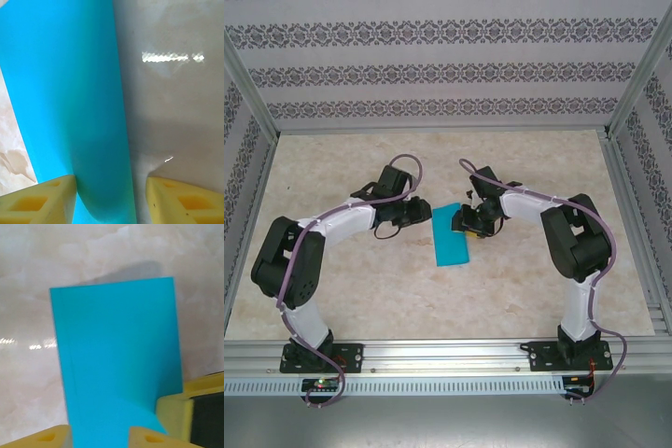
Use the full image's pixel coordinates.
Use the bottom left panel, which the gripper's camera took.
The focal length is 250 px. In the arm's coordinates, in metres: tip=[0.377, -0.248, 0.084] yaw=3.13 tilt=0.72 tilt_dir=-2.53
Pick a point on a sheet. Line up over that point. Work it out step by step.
Sheet: pixel (116, 350)
Spot straight below the gripper: (34, 397)
Gap right in the image ≈ 0.049 m
Gap up in the image ≈ 0.028 m
Image right, in the arm's axes = (cos(yaw), sin(yaw)) = (cos(3.13), sin(3.13)) = (-1.000, 0.012)
Image up, in the arm's axes = (-sin(yaw), cos(yaw)) = (-0.012, -1.000)
Move = gap right × image right + gap up × image up = 0.049 × (-1.000, 0.012) + 0.028 × (-0.012, -1.000) = (-0.049, -0.027) m
Target = tip + move = (0.377, -0.248) + (-0.049, -0.027) = (0.328, -0.275) m
Distance to move = √((-0.049)² + (-0.027)²) = 0.056 m
Lined up before moving (within 0.02 m)? 0.056 ≥ 0.02, so no
